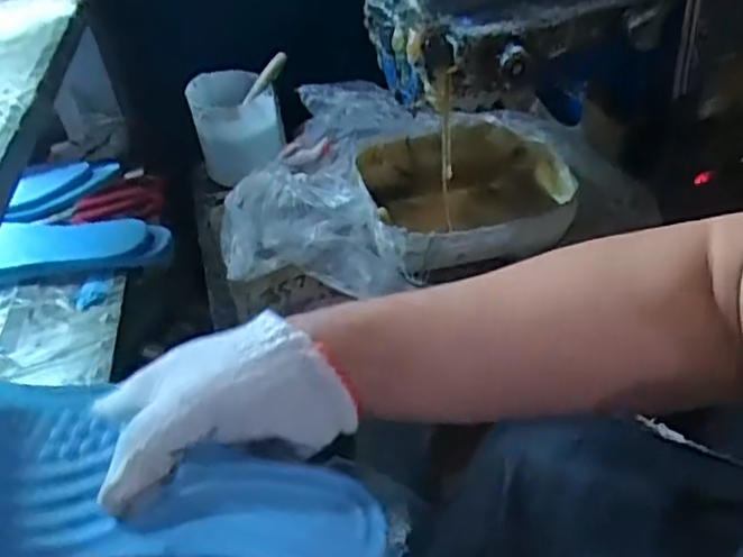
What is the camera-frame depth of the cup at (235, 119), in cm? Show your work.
Opposite edges: (232, 69), (232, 187)
Real size parallel to the image plane ≈ 12.5 cm
Size in pixels = 187 - 69 = 118 px
Focal length ≈ 710 px
Depth = focal length * real size / size in pixels = 710 * 12.5 / 118 = 75.2 cm
